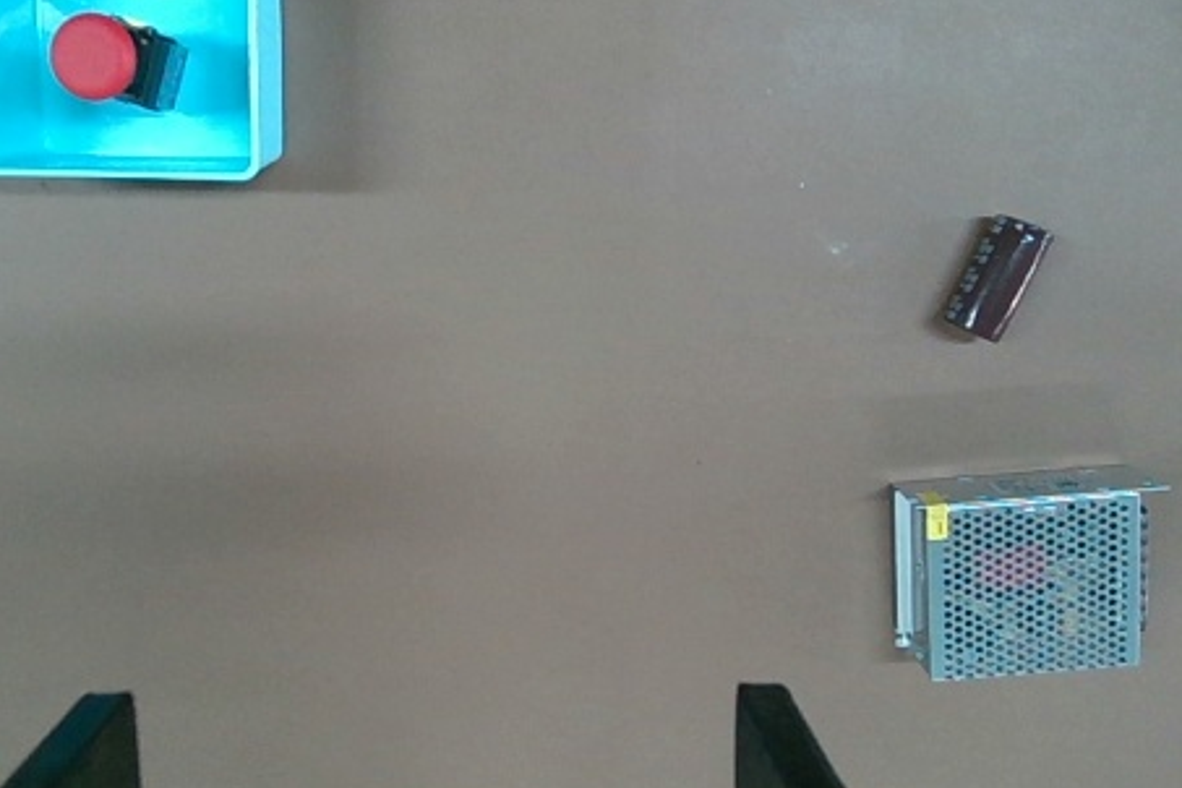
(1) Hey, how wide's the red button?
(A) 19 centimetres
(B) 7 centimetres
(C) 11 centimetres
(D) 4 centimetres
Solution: (D)
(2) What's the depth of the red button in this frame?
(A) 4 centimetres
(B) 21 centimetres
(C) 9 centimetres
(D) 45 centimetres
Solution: (D)
